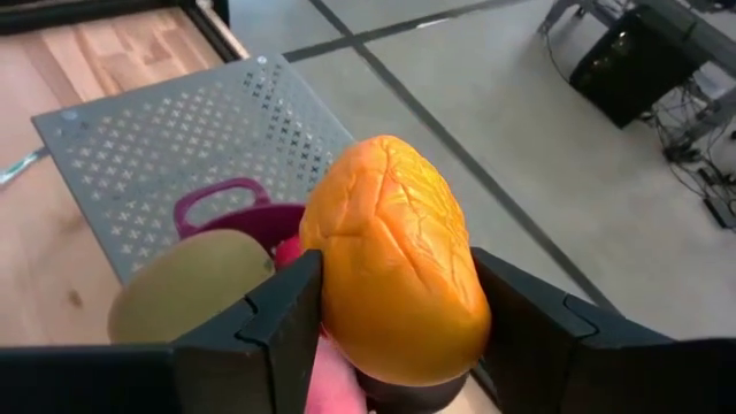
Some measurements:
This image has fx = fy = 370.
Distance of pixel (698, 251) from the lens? 1.89 m
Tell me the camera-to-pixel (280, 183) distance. 0.31 m
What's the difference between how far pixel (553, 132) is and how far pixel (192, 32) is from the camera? 1.53 m
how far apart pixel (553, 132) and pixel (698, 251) 0.93 m
